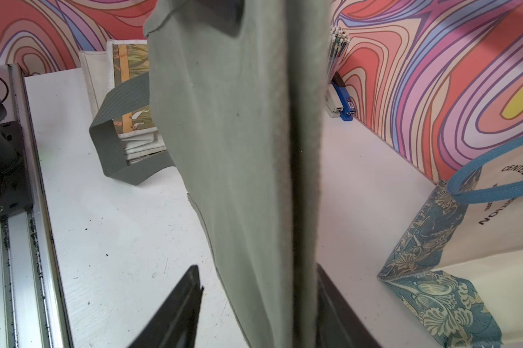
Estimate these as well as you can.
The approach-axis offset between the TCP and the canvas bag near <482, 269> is 11.3 centimetres.
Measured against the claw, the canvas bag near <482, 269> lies right.
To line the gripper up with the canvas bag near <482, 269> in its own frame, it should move 26.3 centimetres to the right and 14.3 centimetres down.
